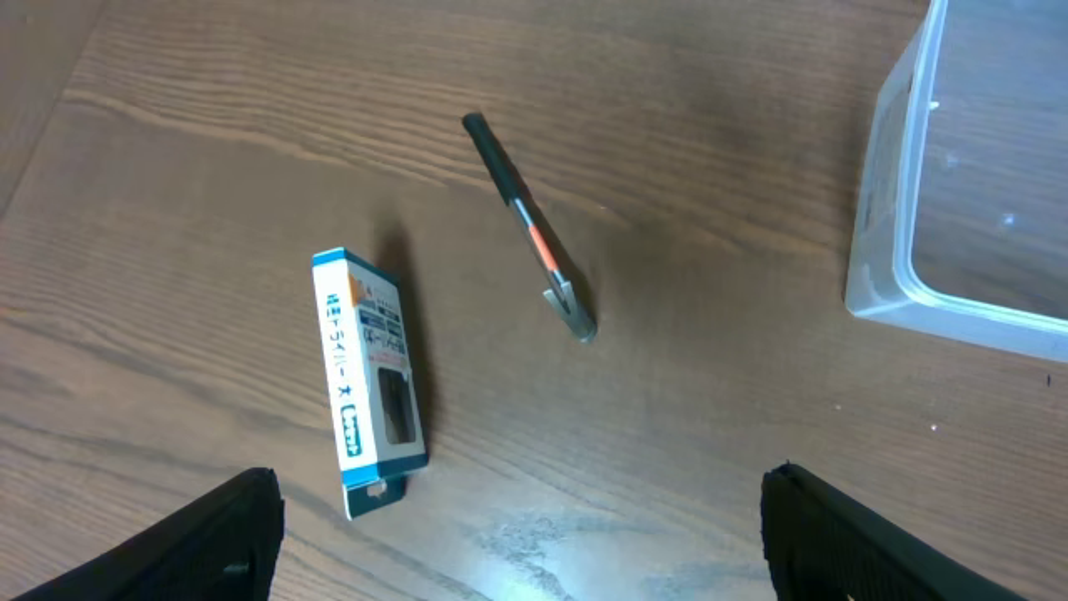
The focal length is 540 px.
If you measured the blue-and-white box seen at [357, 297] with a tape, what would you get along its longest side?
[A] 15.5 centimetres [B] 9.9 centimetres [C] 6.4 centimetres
A

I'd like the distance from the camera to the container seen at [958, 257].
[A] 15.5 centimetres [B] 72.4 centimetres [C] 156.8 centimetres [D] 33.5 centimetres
D

